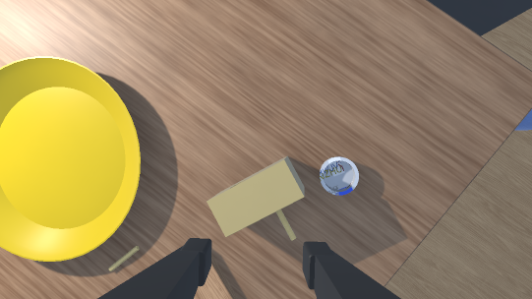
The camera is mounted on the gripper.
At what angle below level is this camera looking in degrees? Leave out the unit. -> 83
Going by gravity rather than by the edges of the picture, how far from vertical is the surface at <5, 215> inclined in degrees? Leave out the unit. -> 52
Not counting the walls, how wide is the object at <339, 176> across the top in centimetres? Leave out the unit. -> 3
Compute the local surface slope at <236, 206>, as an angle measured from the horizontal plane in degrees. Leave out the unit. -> 0
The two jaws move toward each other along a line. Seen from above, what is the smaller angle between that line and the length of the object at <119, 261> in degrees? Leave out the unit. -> 40
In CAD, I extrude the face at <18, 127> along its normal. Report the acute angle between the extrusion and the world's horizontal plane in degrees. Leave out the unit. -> 90
